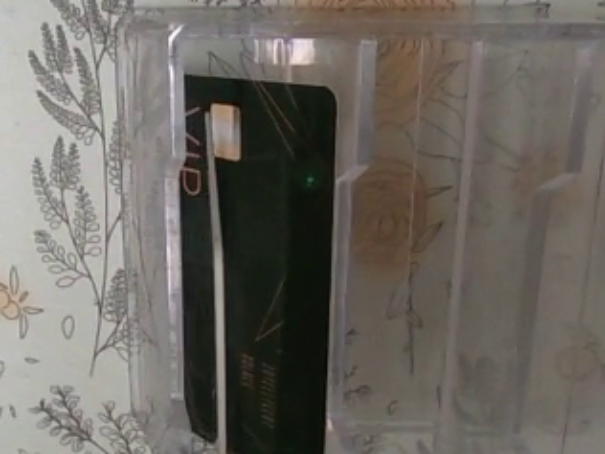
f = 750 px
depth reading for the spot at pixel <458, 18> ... 173 mm.
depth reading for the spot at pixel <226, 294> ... 156 mm.
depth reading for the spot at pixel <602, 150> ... 184 mm.
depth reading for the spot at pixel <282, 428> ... 157 mm.
